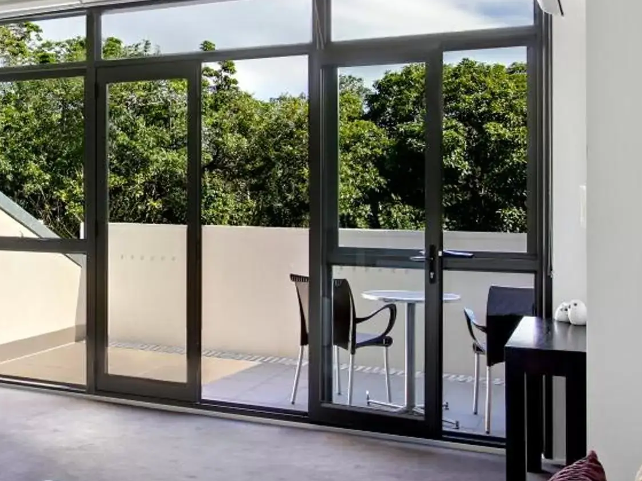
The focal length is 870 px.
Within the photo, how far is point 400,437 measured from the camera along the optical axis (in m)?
5.21

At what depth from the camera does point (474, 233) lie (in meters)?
5.08

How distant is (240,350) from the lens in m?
5.75

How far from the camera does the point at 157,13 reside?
5.55 m

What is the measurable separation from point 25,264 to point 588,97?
379 centimetres

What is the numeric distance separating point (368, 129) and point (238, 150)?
2.70 ft

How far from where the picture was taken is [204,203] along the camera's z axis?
5.55 m

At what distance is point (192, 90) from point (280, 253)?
3.82 ft

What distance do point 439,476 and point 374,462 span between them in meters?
0.33

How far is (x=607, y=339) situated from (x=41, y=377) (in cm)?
387

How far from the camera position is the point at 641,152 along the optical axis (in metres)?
3.32

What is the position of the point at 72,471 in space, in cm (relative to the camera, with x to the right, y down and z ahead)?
(-120, 113, 414)

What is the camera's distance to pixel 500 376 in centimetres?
520

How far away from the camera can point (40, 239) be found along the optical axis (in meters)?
5.70

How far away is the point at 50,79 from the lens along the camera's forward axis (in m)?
5.66

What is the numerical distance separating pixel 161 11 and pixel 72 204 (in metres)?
1.41

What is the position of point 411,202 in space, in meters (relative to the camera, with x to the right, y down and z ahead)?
(0.47, -0.22, 5.16)

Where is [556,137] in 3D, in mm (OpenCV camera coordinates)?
(1125, -523, 4763)
